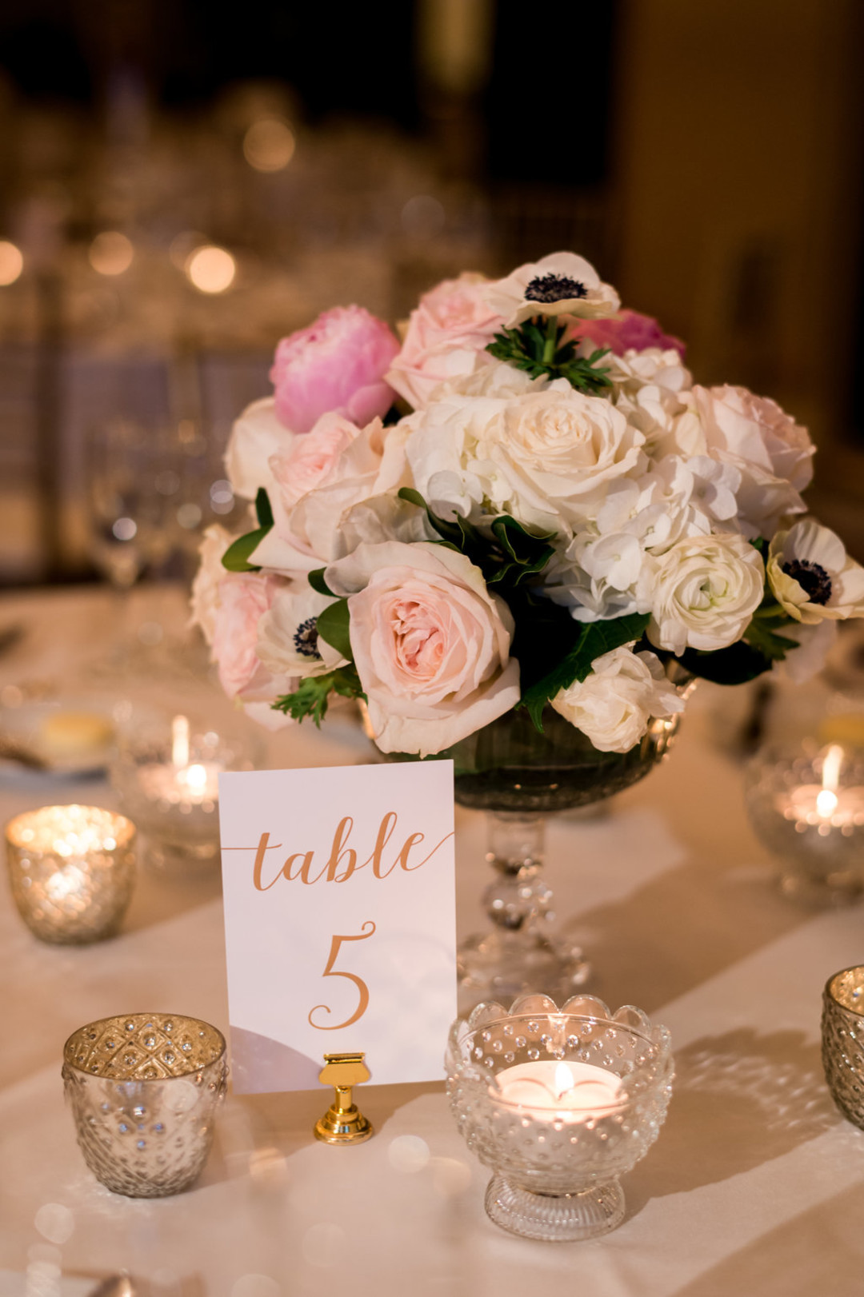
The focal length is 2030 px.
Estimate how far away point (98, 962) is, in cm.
119.4
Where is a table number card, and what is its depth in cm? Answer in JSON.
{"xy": [339, 919], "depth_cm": 101.8}
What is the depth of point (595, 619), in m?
1.020
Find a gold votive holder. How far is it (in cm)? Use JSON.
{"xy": [146, 1099], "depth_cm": 92.6}
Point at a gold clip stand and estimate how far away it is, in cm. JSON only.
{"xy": [342, 1104], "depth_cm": 101.4}
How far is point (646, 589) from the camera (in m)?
0.999
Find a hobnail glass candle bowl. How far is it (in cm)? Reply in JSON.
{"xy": [557, 1143], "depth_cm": 91.0}
